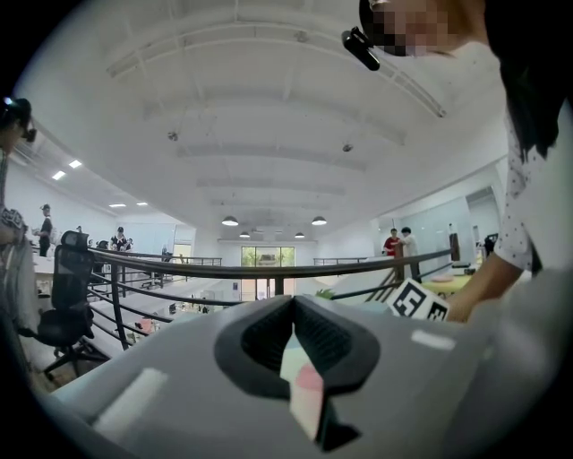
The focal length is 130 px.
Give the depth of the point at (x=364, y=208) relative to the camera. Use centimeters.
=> Estimated at 440 centimeters.
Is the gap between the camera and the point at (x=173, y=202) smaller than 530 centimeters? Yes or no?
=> Yes.
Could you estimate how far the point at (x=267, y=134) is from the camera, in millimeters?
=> Somewhere near 2762 millimeters.
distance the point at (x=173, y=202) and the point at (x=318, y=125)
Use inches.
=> Around 178 inches, point to point.
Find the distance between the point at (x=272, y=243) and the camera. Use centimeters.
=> The camera is 657 centimeters from the point at (x=272, y=243).
